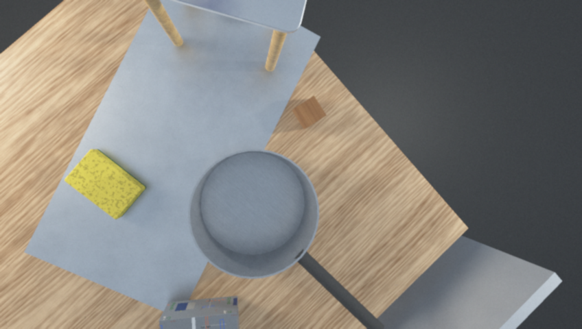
Find the real distance, not the image one, between the pot located at [261, 221] and the cube located at [309, 112].
A) 22.6in
B) 13.9in
C) 8.5in
D) 37.0in
C

In three-dimensional space, how far apart are the sponge located at [105, 183] and point [10, 312]?
A) 22.3in
B) 11.1in
B

please estimate depth for the cube located at [309, 112]
A) 7.2in
B) 25.5in
C) 13.6in
B

Which of point [224, 222] and point [326, 51] is at the greater distance from the camera?
A) point [326, 51]
B) point [224, 222]
A

Depth estimate for the sponge located at [105, 183], please.
A) 24.5in
B) 15.6in
C) 6.3in
D) 9.9in
A

Compute the norm of the vector from point [241, 207] to point [421, 234].
A) 2.7in
B) 8.1in
C) 4.7in
D) 13.9in
D

Let me check the distance from point [326, 51] to point [272, 67].
A) 22.0in
B) 10.2in
C) 15.0in
D) 32.3in
D

